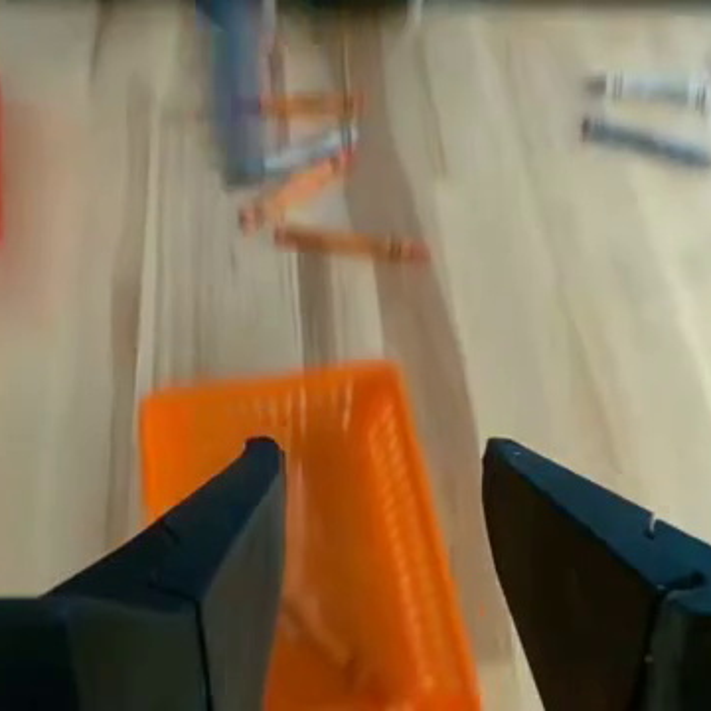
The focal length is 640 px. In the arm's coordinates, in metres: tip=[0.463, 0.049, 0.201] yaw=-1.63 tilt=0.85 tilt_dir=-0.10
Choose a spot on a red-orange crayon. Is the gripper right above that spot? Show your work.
Red-orange crayon: at (318, 636)
Where the gripper would land: (337, 610)
Error right in the image ≈ -0.008 m
Error up in the image ≈ -0.012 m
Image right, in the arm's axes = (cos(yaw), sin(yaw)) = (cos(-1.63), sin(-1.63)) = (-0.059, -0.998)
Image up, in the arm's axes = (-sin(yaw), cos(yaw)) = (0.998, -0.059)
Move = error right · image right + error up · image up = -0.008 · (-0.059, -0.998) + (-0.012) · (0.998, -0.059) = (-0.012, 0.009) m
Target = tip + move = (0.463, 0.049) + (-0.012, 0.009) = (0.451, 0.058) m
Distance to move = √((-0.012)² + 0.009²) = 0.015 m
Lined up (within 0.02 m)? 0.015 < 0.02, so yes
